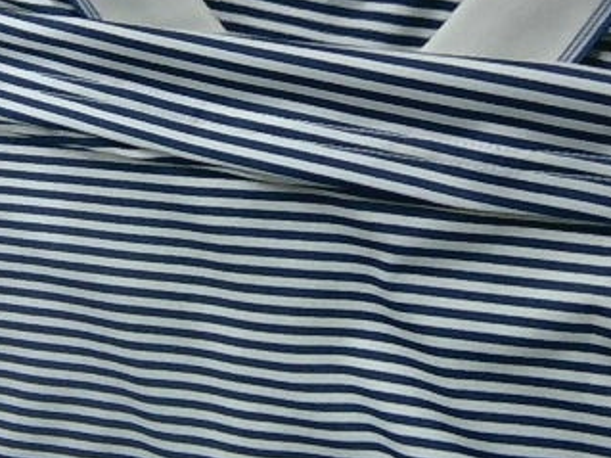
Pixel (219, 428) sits 30 cm from the camera.
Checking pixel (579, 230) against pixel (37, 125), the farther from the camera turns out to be pixel (37, 125).
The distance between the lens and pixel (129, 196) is 31 cm.
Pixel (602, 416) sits 27 cm from the camera.
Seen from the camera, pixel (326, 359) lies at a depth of 29 cm.
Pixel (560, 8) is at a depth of 26 cm.
